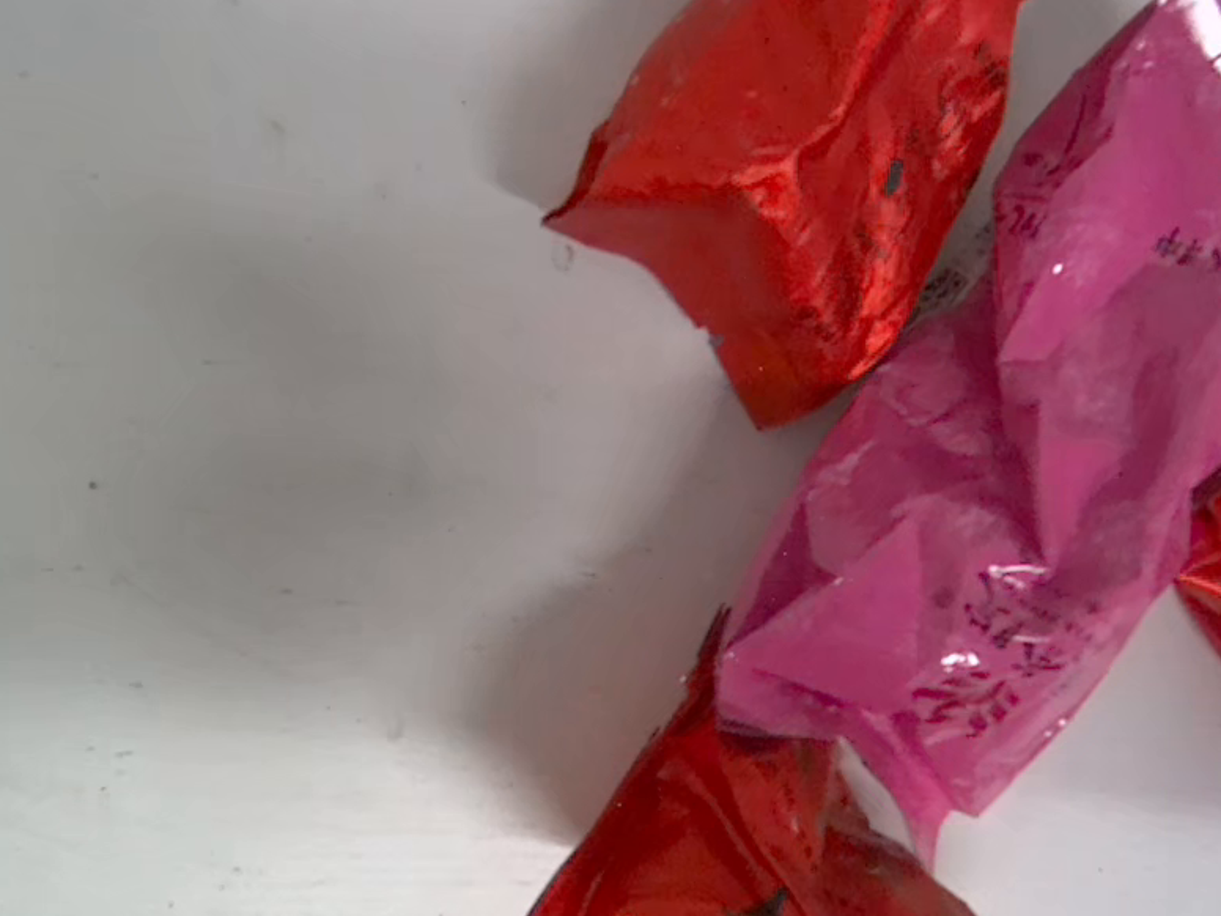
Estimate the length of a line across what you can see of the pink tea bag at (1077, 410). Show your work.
Physical size ≈ 4.7 cm
Endpoints: (945, 312), (1193, 495)
Size in the image = √((1193 − 945)² + (495 − 312)²) = 308 px
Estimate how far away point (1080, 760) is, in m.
0.198
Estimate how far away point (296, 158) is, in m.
0.160
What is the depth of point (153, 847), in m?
0.166
